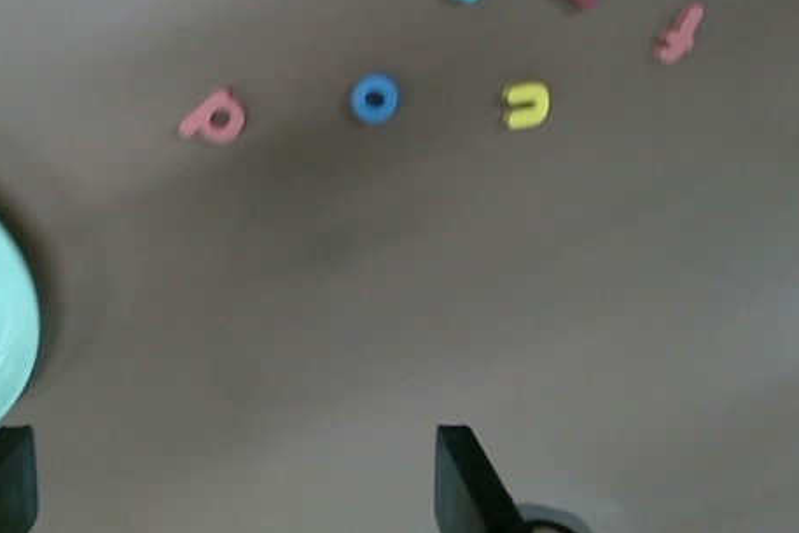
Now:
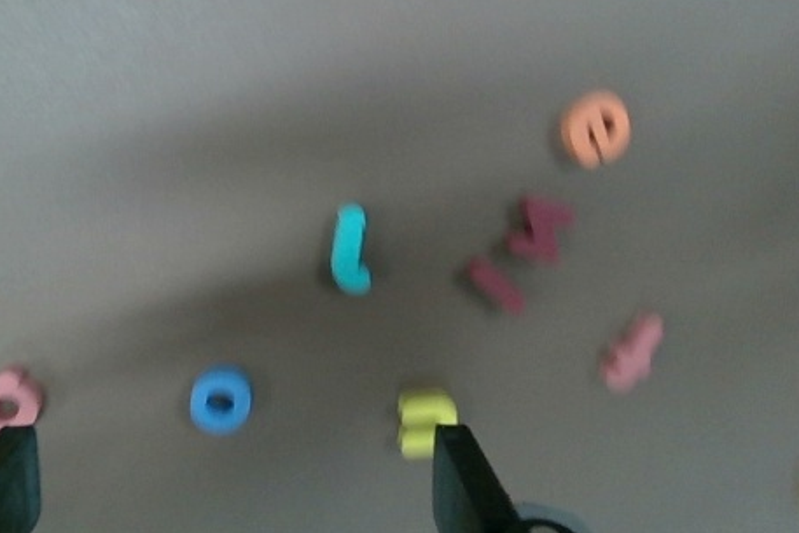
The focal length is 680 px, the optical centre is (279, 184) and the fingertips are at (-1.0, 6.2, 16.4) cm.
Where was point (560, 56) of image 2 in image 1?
out of view
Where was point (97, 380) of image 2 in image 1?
[283, 91]
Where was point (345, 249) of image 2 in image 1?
out of view
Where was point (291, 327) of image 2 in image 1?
[422, 37]
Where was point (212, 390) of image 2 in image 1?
[368, 90]
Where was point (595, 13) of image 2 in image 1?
out of view
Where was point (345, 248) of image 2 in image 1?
out of view
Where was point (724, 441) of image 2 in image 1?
[749, 99]
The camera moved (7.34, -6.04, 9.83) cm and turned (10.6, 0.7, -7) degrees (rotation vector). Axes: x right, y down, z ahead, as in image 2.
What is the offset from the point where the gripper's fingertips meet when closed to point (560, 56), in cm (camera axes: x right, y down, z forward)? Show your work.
In image 1: out of view, so can't triangulate
Estimated depth ≈ 27.0 cm
Right of the camera = (x - centre x) × depth / focal length = (560 - 279) × 27.0 / 680 = 11.2 cm
Down from the camera = (y - centre y) × depth / focal length = (56 - 184) × 27.0 / 680 = -5.1 cm
Offset = (right, down, depth) - fingertips = (11.2, -5.1, 27.0) - (-1.0, 6.2, 16.4) = (12.2, -11.3, 10.6) cm
Would the fingertips close on that exact spot? no
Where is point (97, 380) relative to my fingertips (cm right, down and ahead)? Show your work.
In image 1: (283, 91)
Lens distortion: small
Corrected for the turn = (283, 91) rotated by (-10.6, -0.7, 7) degrees = (278, 218)
Disparity in x = 278 - 97 = 181 px
Pixels from centre = 278 - 279 = -1 px
Depth = (focal length × move right - pixels from centre × move ahead) / disparity = (680 × 7.34 - (-1) × 9.83) / 181 = (4991.2 - (-9.83)) / 181 = 5001.03 / 181 = 27.6 cm
Right of the camera = (x - centre x) × depth / focal length = (97 - 279) × 27.6 / 680 = -7.4 cm
Down from the camera = (y - centre y) × depth / focal length = (380 - 184) × 27.6 / 680 = 8.0 cm
Offset = (right, down, depth) - fingertips = (-7.4, 8.0, 27.6) - (-1.0, 6.2, 16.4) = (-6.4, 1.8, 11.2) cm
Would the fingertips close on that exact spot? no
